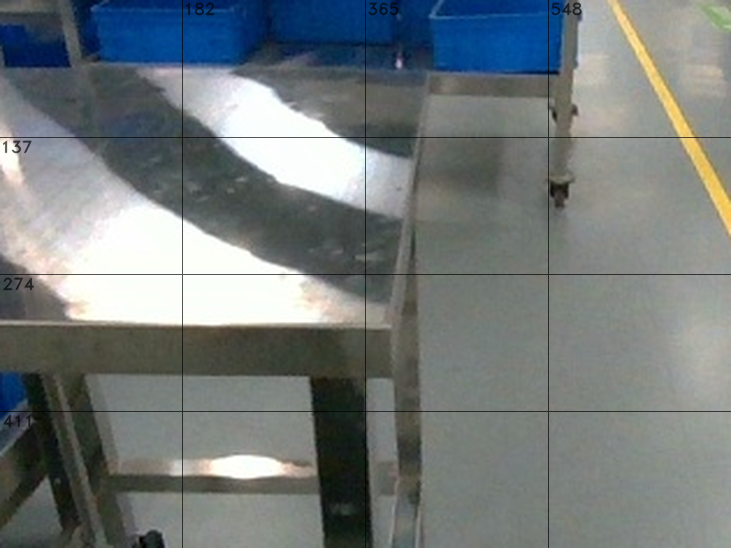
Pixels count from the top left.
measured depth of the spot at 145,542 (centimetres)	9.6
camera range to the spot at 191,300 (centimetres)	61.7
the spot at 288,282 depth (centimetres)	63.7
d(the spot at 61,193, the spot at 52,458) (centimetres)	72.1
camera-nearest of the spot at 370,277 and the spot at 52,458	spot at 370,277
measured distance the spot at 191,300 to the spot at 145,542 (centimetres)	52.9
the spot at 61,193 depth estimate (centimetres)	80.5
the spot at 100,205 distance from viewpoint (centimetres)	77.9
